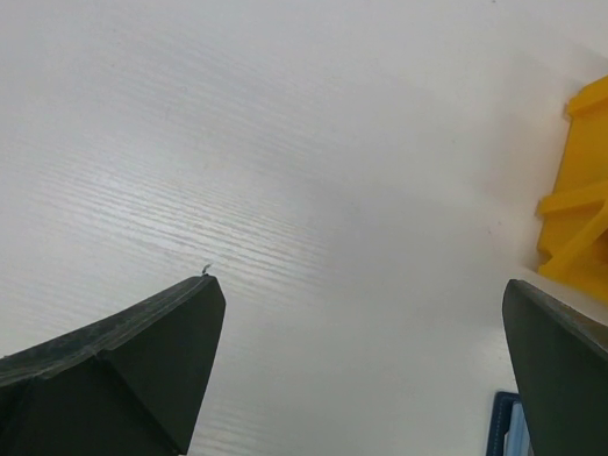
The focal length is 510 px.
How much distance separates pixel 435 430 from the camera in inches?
12.70

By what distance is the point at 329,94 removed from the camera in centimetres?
33.7

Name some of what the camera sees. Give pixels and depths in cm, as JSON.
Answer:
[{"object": "table", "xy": [226, 121], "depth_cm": 31.9}]

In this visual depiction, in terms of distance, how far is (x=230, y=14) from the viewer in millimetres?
329

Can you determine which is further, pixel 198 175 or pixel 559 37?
pixel 559 37

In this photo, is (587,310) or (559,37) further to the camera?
(559,37)

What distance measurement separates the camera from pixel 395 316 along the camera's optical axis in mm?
327

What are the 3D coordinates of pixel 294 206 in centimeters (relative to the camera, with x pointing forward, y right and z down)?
(32.1, -0.4, -1.4)

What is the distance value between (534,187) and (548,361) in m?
0.297

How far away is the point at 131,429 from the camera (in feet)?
0.337

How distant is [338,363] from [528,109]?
241mm

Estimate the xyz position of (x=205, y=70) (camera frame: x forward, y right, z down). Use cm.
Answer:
(32.0, -5.9, -9.6)

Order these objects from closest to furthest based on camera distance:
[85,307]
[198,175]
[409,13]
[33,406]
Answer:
1. [33,406]
2. [85,307]
3. [198,175]
4. [409,13]

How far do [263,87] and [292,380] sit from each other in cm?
18.3

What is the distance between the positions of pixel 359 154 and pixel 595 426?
27.1cm

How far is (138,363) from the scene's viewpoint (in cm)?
10.5

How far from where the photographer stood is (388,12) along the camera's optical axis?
35.6cm

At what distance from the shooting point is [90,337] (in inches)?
3.99
